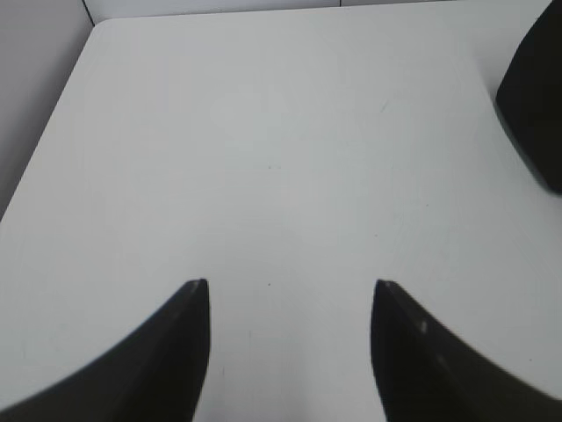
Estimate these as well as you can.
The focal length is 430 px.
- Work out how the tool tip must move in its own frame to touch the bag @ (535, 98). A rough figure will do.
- Right: 0.25 meters, up: 0.01 meters and forward: 0.34 meters.
